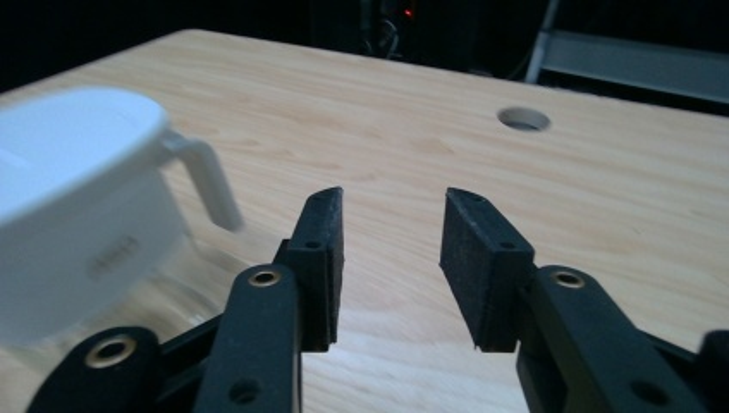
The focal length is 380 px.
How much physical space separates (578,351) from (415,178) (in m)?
0.250

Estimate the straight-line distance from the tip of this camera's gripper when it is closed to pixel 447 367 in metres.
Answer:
0.107

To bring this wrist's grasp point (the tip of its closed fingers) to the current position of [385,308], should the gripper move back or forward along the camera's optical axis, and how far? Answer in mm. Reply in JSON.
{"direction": "forward", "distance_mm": 96}

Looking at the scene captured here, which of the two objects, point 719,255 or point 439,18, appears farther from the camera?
point 439,18

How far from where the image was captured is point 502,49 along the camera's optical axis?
1692 millimetres

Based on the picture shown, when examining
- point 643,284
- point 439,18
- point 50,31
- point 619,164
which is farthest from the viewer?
point 439,18

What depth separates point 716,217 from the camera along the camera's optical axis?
10.25 inches

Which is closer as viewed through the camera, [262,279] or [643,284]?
[262,279]

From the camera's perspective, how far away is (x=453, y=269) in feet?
0.309

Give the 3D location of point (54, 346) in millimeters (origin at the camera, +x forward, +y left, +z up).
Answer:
(195, 163, -74)

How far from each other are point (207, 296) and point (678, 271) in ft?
0.929

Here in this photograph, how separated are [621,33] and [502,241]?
1715 mm

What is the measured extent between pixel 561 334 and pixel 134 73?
56.1 cm

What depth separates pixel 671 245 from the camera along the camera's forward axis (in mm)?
241

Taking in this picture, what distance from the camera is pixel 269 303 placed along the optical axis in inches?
2.47

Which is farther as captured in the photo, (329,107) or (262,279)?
(329,107)

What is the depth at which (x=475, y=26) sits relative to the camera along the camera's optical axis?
1460mm

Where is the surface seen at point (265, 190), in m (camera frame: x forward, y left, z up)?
(0.291, 0.076, 0.012)

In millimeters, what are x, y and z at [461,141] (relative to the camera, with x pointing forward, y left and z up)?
(337, -88, 58)

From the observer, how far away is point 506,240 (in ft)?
0.248

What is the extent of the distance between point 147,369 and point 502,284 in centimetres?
6.3

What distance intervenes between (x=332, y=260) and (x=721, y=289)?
25.7 cm

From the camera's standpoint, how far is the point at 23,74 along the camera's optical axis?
818 millimetres

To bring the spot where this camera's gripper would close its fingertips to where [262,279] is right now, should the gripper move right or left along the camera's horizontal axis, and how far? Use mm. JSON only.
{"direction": "left", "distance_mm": 28}

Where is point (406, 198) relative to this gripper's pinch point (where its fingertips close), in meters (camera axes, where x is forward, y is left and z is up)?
(0.167, -0.023, 0.012)

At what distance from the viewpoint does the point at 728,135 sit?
0.342m

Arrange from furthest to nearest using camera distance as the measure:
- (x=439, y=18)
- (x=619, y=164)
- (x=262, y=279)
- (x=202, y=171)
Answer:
(x=439, y=18), (x=619, y=164), (x=202, y=171), (x=262, y=279)
